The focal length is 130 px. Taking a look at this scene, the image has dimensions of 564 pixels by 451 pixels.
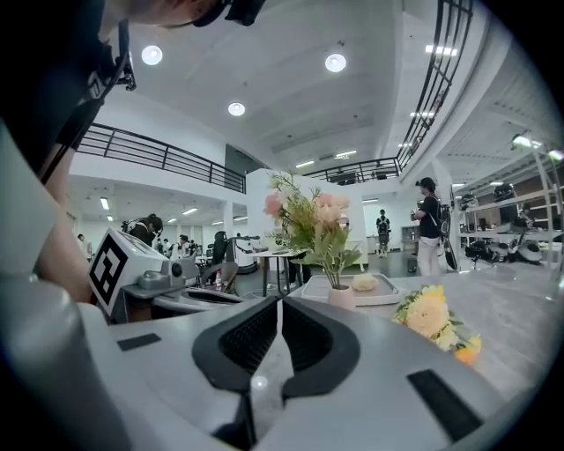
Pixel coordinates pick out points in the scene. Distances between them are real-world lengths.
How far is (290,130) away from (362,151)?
3.260 metres

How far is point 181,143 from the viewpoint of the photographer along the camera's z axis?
2.955 m

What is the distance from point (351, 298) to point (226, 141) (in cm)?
568.4

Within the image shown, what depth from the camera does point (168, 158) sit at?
2.723 metres

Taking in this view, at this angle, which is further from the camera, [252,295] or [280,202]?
[252,295]

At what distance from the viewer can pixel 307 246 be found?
0.727 ft

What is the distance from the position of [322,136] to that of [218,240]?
544.3cm

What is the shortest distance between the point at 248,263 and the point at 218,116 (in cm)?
474.3

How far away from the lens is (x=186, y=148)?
3.072 meters

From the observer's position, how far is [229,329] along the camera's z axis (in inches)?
2.16

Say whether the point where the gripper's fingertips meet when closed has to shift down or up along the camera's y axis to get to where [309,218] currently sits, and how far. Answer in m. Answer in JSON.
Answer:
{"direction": "up", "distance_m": 0.072}

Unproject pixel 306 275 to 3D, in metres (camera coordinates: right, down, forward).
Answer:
(0.419, 0.785, 2.228)

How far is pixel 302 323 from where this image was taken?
0.076 meters

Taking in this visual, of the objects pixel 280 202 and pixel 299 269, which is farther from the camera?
pixel 299 269

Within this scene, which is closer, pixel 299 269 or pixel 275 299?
pixel 275 299

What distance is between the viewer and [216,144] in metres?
3.886

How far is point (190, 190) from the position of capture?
10.895 feet

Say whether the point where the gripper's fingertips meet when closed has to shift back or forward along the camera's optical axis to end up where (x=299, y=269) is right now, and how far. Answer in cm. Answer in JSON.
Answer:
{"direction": "forward", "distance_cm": 193.9}

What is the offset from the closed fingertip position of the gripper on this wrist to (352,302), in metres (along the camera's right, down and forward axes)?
(0.125, 0.068, 0.085)

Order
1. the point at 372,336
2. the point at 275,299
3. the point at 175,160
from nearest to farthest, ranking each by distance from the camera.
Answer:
1. the point at 372,336
2. the point at 275,299
3. the point at 175,160

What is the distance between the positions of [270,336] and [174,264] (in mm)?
140

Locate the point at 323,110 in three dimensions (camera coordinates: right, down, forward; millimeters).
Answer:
(1398, -4006, 3467)

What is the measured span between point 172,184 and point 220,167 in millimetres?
1622

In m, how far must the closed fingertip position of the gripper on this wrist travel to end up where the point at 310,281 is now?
0.462

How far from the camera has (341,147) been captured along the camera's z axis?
508.8 cm

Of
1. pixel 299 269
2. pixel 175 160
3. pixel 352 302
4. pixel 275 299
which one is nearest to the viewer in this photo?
pixel 275 299

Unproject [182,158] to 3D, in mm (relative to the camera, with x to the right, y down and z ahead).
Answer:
(-2801, -2039, 2987)
